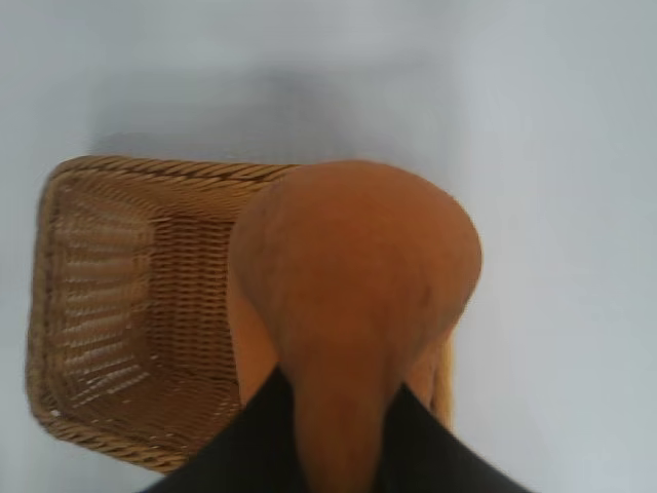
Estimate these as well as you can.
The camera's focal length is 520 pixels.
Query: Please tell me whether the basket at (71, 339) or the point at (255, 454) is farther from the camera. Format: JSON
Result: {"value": "basket at (71, 339)"}
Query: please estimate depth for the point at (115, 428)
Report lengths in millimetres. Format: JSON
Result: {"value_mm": 349}
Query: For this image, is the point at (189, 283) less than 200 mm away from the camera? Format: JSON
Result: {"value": false}
